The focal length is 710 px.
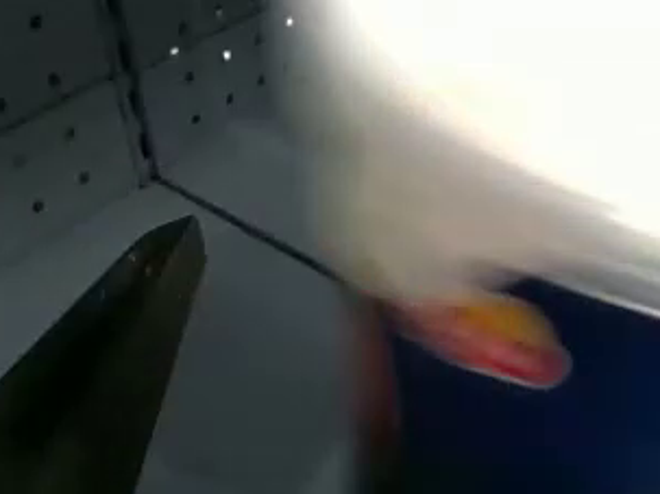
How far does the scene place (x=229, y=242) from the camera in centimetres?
30.0

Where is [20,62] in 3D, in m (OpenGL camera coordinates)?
(-0.112, 0.067, -0.281)

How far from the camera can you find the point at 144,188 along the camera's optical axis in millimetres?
335

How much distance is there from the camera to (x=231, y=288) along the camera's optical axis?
0.28 meters

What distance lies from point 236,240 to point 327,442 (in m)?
0.10

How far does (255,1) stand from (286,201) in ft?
0.32

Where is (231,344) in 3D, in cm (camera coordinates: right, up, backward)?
(-3.5, -3.6, -26.3)

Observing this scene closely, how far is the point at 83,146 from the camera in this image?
0.31m

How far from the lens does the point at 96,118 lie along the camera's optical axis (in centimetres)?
30.9

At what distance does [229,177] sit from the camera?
0.33m

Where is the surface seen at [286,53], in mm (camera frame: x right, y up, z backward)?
(-22, 98, -376)

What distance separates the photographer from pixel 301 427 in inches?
9.53

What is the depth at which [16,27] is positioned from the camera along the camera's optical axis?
0.27 meters

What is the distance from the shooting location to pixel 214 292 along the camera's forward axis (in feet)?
0.92

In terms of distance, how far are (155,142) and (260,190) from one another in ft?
0.17
